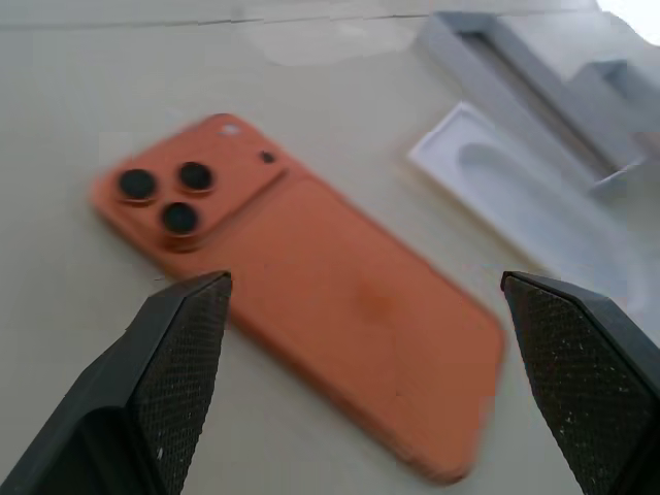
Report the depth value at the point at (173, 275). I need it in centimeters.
Approximately 15.4 centimeters.
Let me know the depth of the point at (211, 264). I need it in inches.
Around 6.2 inches.
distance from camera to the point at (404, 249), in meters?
Maybe 0.207 meters.
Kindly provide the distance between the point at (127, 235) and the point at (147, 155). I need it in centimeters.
roughly 3.7 centimeters
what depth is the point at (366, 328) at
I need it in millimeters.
I'd estimate 172 millimeters.
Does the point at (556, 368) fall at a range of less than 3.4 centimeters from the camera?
no
